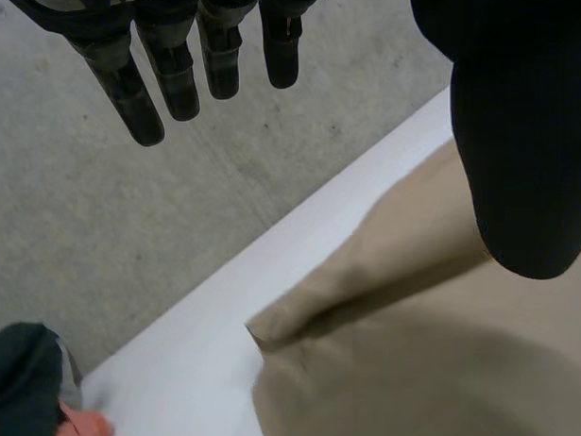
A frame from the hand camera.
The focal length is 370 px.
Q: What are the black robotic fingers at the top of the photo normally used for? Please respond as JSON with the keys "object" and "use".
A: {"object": "robotic fingers", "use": "grasping and handling objects"}
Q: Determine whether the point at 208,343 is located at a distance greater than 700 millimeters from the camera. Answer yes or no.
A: no
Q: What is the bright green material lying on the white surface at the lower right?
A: The material at the lower right is tan rather than bright green, and it appears to be a piece of fabric.
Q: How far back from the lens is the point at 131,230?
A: ~594 millimeters
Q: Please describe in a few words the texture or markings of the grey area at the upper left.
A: Mottled, with small dark specks
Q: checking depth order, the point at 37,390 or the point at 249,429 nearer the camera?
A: the point at 249,429
